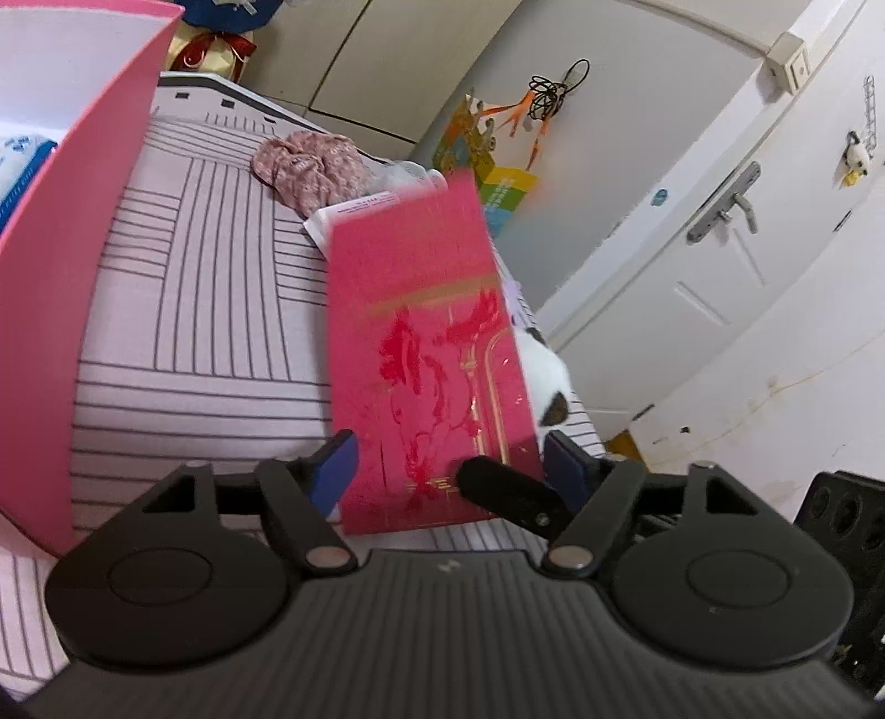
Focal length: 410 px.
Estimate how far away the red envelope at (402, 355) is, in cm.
19.5
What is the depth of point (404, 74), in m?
0.881
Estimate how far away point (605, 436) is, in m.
1.536
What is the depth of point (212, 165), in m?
0.264
